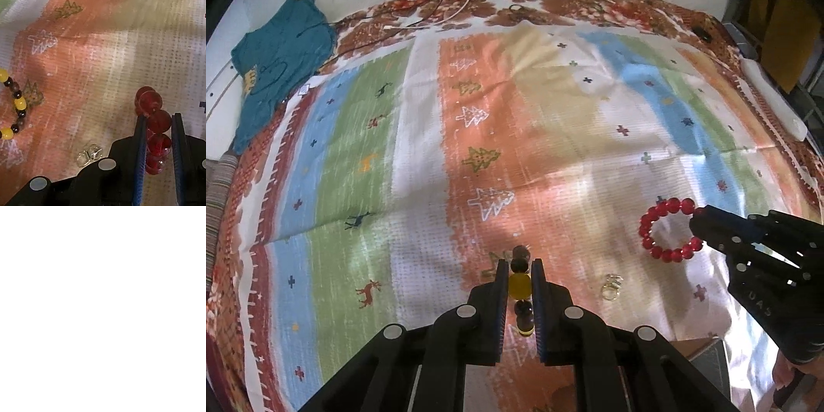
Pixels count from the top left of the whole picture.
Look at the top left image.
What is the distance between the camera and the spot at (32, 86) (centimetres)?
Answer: About 24.9 centimetres from the camera.
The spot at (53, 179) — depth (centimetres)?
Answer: Approximately 20.6 centimetres.
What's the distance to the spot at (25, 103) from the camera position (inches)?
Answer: 9.3 inches from the camera.
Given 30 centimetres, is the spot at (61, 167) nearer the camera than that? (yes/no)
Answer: Yes
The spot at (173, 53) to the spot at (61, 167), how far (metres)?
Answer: That's roughly 0.158 metres.
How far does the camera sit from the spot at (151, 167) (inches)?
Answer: Its depth is about 5.1 inches.
